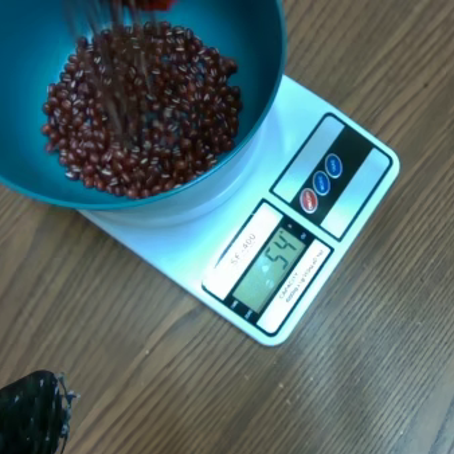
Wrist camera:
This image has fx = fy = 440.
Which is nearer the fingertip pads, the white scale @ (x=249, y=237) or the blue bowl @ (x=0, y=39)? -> The white scale
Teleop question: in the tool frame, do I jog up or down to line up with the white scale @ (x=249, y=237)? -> Down
